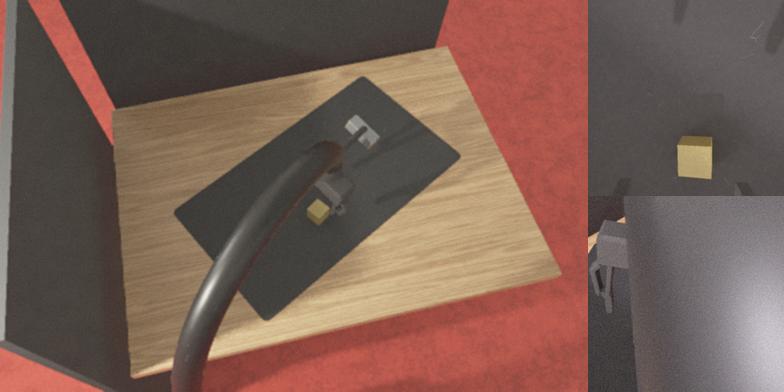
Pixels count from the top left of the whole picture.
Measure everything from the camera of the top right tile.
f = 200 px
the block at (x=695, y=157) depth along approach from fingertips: 2.1 inches.
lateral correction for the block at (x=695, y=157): Right.
